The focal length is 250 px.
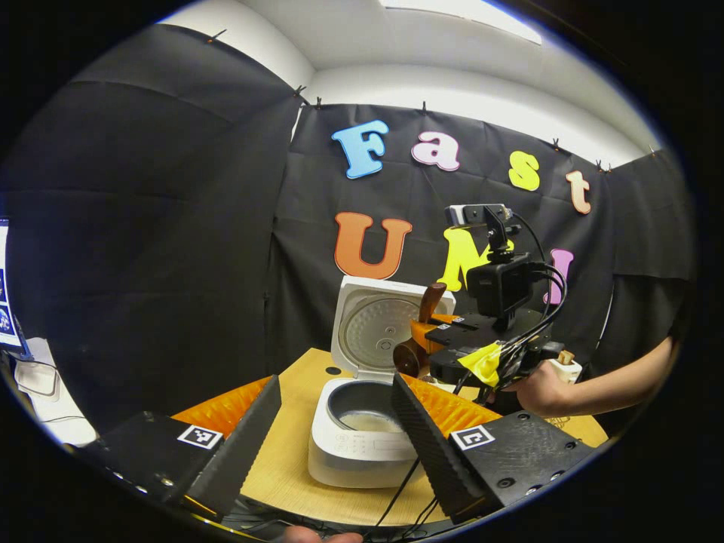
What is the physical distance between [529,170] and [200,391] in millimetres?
1792

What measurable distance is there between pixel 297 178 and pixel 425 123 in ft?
2.19

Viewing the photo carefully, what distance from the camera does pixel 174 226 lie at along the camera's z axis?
1.853 feet

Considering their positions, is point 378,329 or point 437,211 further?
point 437,211

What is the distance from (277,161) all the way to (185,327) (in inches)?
32.69

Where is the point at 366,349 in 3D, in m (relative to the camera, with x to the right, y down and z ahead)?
(0.010, 0.174, 0.452)

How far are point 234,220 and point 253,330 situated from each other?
1.717ft

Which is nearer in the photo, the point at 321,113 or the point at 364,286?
the point at 364,286

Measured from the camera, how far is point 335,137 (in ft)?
3.06

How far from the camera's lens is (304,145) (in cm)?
94.2

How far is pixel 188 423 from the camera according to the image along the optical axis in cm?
5.9

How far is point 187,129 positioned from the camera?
0.48 metres

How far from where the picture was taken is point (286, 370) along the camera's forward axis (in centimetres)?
64.5

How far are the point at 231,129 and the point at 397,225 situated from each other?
0.78 meters

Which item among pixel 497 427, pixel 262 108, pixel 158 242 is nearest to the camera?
pixel 497 427

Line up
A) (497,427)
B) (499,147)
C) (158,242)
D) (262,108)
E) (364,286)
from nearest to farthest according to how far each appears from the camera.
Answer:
(497,427) < (364,286) < (158,242) < (262,108) < (499,147)

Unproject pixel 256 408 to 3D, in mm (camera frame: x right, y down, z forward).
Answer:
(-52, 78, 93)

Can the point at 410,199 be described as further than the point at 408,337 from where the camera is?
Yes

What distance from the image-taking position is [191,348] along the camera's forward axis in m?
0.66

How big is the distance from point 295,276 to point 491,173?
3.274 feet

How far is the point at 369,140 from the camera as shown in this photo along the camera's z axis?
925mm

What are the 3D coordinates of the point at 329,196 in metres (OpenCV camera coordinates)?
(-0.133, -0.354, 0.947)

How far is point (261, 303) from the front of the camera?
3.144 ft
